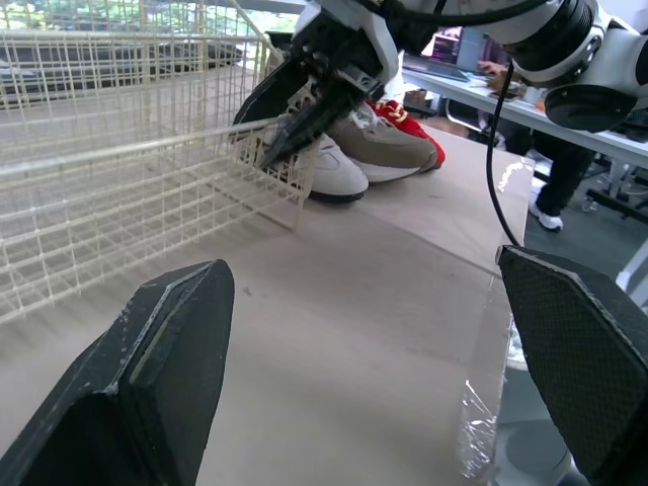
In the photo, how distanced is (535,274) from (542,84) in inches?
12.29

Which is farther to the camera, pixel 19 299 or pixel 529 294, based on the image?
pixel 19 299

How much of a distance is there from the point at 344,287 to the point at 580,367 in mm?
234

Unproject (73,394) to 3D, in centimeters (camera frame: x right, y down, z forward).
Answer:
(-3.6, 2.2, 5.6)

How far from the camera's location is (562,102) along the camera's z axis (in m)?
0.327

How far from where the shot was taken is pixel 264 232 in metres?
0.336

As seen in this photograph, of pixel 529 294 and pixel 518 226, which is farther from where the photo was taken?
pixel 518 226

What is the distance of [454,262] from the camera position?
0.360 metres

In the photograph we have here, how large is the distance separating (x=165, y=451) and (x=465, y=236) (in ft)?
1.268

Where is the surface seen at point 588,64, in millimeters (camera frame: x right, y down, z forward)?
(203, -136, 304)

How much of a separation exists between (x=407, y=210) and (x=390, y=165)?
0.061m

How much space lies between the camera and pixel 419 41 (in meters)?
0.266

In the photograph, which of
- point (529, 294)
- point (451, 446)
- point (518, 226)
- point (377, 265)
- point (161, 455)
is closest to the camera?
point (161, 455)

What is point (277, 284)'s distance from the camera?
0.285 meters

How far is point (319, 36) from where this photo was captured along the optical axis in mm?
252

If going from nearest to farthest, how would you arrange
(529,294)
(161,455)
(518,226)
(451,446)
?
(161,455) < (529,294) < (451,446) < (518,226)

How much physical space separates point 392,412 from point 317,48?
22.4 cm

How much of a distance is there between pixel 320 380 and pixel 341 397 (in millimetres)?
15

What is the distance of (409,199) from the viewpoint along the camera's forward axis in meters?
0.457

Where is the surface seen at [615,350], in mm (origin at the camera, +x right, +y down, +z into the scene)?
(45, 17, 61)

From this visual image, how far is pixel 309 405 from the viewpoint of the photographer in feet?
0.681

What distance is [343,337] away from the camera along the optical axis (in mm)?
254
